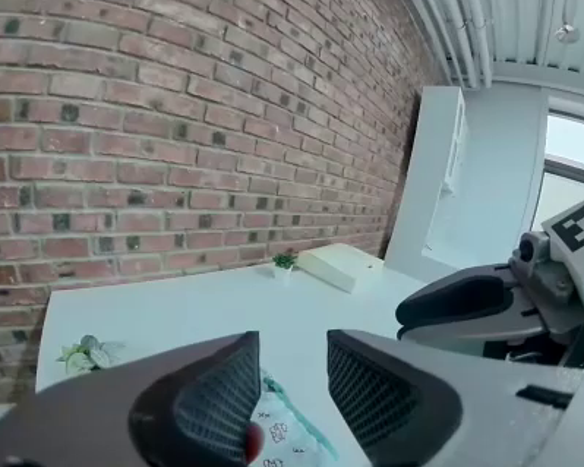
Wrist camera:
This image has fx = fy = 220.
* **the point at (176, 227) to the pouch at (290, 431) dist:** 53.2 cm
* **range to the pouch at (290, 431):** 24.6 cm
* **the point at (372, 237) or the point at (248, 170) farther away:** the point at (372, 237)
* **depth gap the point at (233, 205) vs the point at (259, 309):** 11.8 cm
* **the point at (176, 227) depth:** 56.6 cm
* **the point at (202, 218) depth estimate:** 61.2 cm
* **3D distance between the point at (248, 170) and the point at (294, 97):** 31.1 cm
